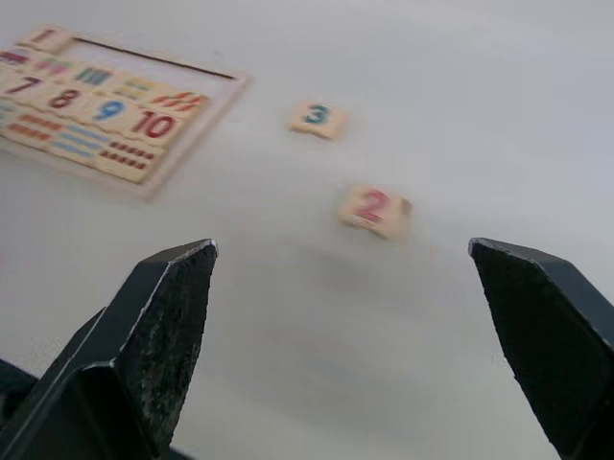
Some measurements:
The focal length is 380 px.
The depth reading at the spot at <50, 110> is 251 mm.
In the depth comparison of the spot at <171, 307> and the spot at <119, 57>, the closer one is the spot at <171, 307>.
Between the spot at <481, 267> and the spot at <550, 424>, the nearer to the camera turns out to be the spot at <550, 424>.
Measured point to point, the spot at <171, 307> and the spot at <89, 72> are 282 mm apart.
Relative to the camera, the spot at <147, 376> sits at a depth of 62 mm.
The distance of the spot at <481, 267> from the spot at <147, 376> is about 80 mm.
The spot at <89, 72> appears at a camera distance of 279 mm.
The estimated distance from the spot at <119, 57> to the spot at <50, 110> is 77 mm.
